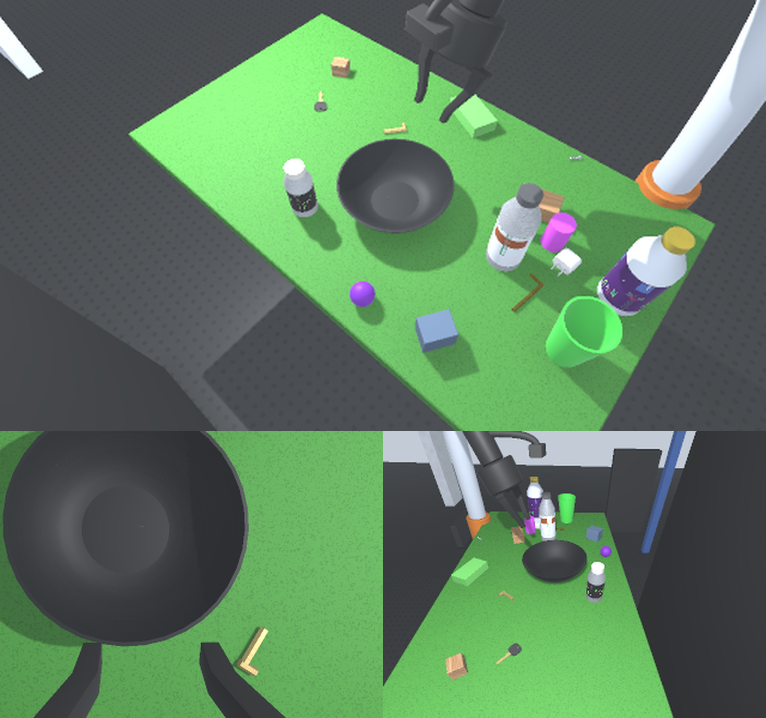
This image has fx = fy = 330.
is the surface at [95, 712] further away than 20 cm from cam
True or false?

true

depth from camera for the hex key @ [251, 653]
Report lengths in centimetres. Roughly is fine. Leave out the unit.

32

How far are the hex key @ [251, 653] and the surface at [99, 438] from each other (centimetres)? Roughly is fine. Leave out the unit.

23

